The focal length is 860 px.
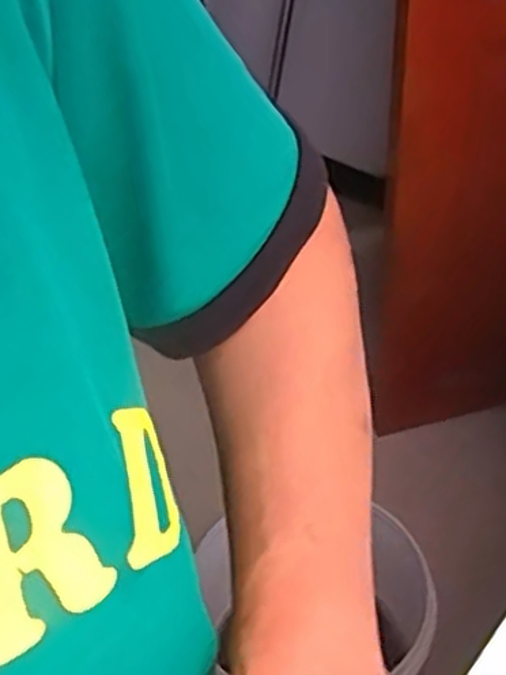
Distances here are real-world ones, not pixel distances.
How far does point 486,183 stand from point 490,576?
2.629ft

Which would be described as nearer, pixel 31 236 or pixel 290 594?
pixel 31 236

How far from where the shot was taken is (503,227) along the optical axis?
1.219 metres

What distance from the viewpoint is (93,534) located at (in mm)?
223

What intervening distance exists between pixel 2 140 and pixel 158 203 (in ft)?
0.279

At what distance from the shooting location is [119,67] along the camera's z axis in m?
0.253

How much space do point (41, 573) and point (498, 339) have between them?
123.5 centimetres

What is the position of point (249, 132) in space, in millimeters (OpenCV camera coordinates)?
(-1, -76, 318)

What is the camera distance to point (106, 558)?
0.225 m

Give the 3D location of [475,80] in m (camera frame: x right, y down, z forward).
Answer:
(0.289, -0.334, 1.090)

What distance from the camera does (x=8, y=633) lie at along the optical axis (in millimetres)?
204

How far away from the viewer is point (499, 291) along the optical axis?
1.287 m

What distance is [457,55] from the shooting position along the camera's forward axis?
1.073 metres

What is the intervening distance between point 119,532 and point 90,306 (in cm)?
6.0

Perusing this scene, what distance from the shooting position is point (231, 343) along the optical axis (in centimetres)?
33.7

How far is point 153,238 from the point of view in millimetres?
293

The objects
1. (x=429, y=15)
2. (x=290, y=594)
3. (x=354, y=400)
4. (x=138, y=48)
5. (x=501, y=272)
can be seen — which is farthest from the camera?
(x=501, y=272)

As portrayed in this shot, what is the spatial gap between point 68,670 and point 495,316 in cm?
118.6

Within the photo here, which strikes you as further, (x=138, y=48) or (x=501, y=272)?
(x=501, y=272)

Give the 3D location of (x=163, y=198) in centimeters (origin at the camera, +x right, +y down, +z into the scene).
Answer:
(-2.9, -4.7, 28.7)

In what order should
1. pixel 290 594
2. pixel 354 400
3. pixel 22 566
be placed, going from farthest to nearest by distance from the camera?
pixel 354 400 → pixel 290 594 → pixel 22 566

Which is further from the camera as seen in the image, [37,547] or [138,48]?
[138,48]

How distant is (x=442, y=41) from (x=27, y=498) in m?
0.998
